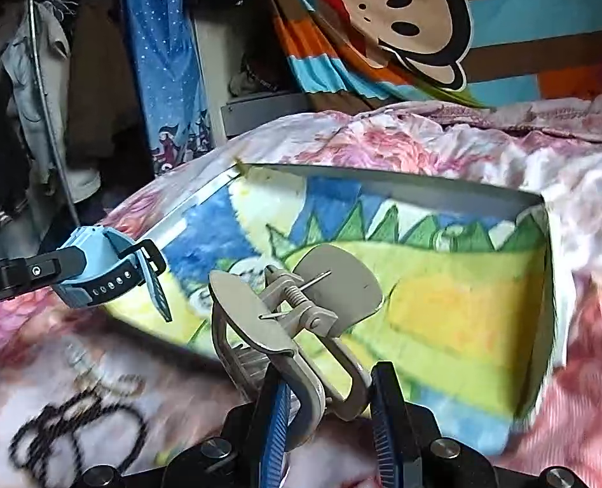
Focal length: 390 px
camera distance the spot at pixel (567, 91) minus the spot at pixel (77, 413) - 93.2 centimeters
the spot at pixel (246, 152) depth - 60.1 centimeters
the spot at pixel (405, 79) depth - 133.0 centimeters
